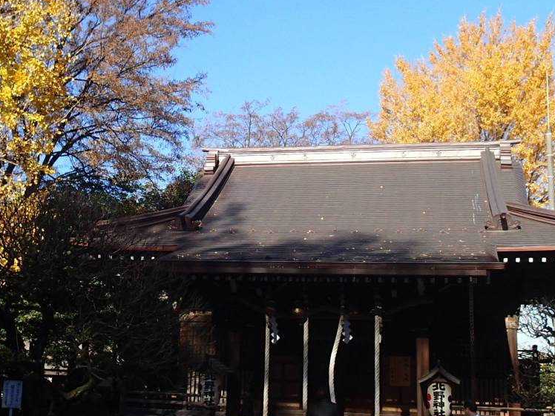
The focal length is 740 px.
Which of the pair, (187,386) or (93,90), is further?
(93,90)

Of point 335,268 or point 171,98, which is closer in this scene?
point 335,268

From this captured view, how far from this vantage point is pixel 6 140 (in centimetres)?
1728

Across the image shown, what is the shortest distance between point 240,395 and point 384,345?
10.4 ft

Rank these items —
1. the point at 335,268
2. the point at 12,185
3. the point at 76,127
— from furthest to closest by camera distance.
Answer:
the point at 76,127 → the point at 12,185 → the point at 335,268

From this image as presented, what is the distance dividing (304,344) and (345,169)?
6.86 m

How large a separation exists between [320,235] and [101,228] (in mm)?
4561

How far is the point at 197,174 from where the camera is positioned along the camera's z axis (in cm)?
2513

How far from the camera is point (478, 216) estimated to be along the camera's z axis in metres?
15.9

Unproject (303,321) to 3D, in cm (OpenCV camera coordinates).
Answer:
(51, 230, 1517)

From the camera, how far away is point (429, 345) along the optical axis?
14468 mm

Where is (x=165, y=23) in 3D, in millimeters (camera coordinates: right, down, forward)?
(-3494, -5729, 22747)

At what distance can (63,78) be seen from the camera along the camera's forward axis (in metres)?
18.4

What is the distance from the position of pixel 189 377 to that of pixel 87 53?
438 inches

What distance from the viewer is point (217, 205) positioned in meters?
18.0

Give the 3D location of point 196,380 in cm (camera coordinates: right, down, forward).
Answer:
(-157, 334, 1430)

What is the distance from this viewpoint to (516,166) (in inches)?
732

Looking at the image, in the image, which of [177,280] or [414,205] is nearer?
[177,280]

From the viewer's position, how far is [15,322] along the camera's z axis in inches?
492

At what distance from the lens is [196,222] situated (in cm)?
1647

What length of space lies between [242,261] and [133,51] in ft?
34.0

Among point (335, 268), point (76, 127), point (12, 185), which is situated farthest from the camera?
point (76, 127)

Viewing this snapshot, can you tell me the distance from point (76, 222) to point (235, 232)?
13.2 ft
